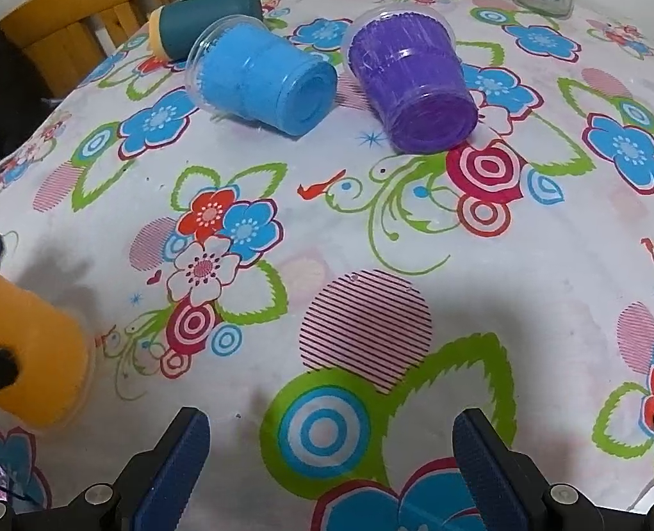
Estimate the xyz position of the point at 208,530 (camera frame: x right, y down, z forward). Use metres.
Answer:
(-0.051, 0.110, 0.133)

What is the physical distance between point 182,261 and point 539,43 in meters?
0.38

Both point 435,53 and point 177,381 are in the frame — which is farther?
point 435,53

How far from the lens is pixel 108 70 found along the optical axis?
0.41m

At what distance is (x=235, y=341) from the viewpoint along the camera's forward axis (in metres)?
0.18

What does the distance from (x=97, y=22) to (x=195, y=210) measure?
2.564 ft

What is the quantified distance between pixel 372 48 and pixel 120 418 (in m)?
0.24

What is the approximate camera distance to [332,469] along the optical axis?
0.14 metres

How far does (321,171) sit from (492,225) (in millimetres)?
103

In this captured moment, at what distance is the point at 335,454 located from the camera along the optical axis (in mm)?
146

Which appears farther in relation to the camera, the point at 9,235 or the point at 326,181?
the point at 9,235

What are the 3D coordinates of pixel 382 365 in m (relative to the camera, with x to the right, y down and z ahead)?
(0.024, 0.043, 0.164)

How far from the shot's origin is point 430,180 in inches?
8.53

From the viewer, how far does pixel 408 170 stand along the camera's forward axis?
0.22m

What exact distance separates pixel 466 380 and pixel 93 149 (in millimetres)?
343

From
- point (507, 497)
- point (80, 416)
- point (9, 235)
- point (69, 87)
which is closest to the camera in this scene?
point (507, 497)

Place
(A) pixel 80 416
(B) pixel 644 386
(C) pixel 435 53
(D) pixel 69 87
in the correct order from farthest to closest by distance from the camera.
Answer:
1. (D) pixel 69 87
2. (C) pixel 435 53
3. (A) pixel 80 416
4. (B) pixel 644 386

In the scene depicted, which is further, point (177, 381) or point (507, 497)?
point (177, 381)

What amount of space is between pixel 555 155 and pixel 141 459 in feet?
0.87

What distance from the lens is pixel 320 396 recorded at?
160 millimetres

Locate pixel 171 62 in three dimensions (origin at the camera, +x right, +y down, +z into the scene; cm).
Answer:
(-16.9, -22.8, 36.9)

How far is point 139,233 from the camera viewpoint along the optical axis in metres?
0.23

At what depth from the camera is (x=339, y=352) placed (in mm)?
170
